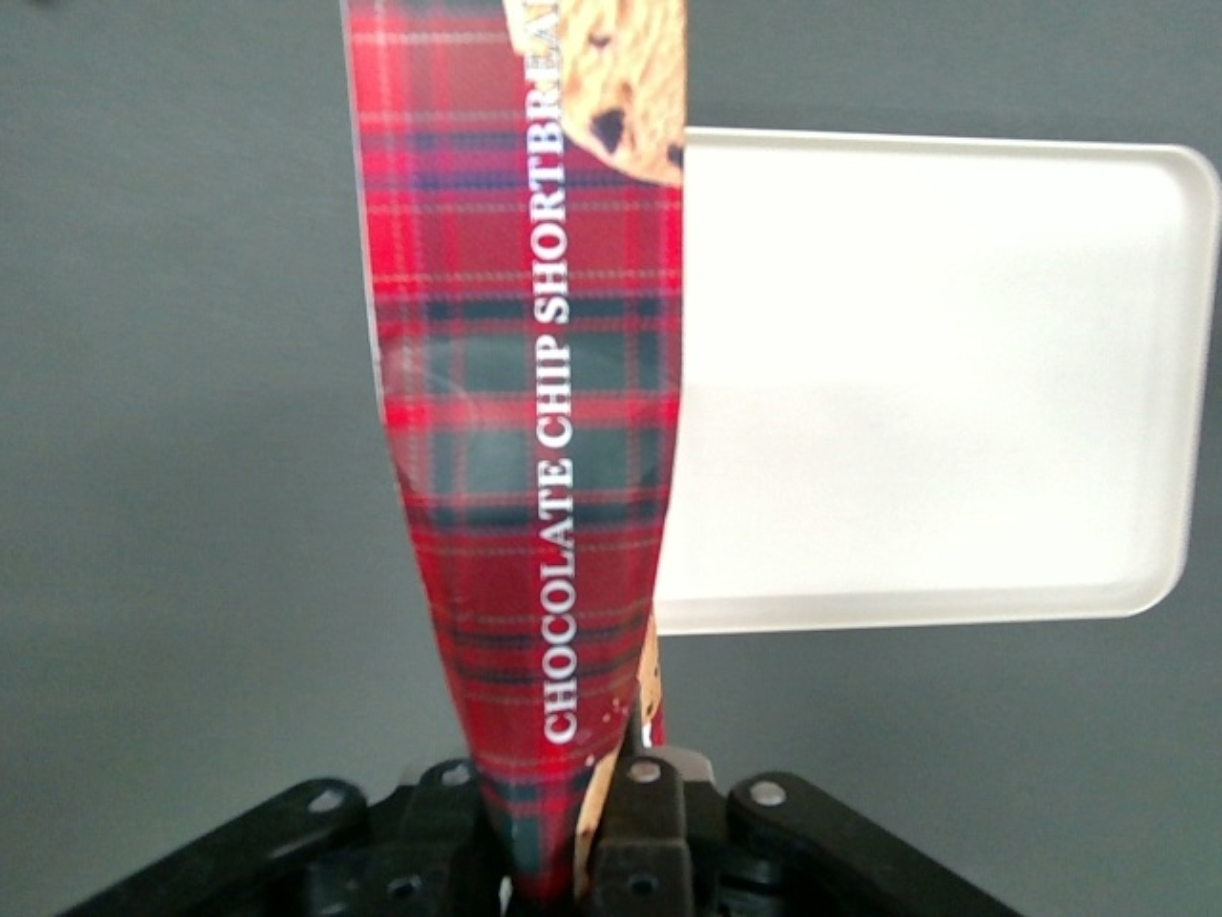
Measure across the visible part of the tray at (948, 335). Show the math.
True span ~ 27.5 cm
Opposite edges: (930, 623), (948, 140)
Span in pixels = sqrt((948 - 930)**2 + (623 - 140)**2) = 483 px
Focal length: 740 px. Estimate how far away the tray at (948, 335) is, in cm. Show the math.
Distance = focal length * true span / span in pixels = 740 * 27.5 / 483 = 42.1 cm
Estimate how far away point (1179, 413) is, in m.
0.44
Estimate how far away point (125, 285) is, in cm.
37.1
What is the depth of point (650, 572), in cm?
10.4
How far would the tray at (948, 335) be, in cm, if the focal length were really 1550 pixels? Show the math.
Distance = focal length * true span / span in pixels = 1550 * 27.5 / 483 = 88.3 cm
